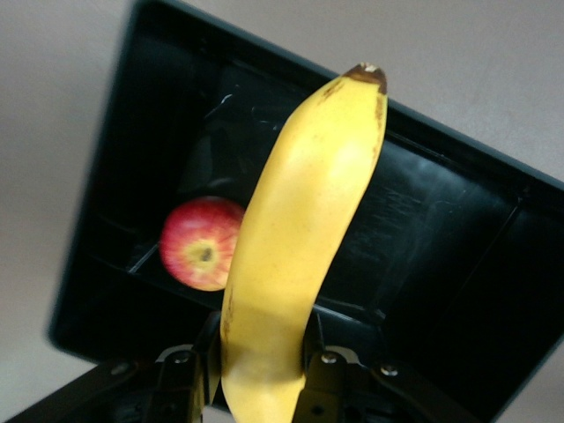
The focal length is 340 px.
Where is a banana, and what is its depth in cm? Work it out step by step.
Location: (300, 229)
Endpoints: (242, 224), (335, 254)
Size in the image = √((335 − 242)² + (254 − 224)²) = 98 px
Actual size ≈ 3.6 cm
Distance from the camera = focal length × actual size ÷ size in the image = 340 × 3.6 ÷ 98 = 12.5 cm
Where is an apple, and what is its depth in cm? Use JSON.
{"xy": [201, 256], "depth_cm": 24.7}
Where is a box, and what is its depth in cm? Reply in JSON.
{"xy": [441, 239], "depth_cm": 30.4}
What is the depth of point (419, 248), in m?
0.31
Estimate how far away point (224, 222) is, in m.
0.24
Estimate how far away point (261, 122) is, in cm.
28.1
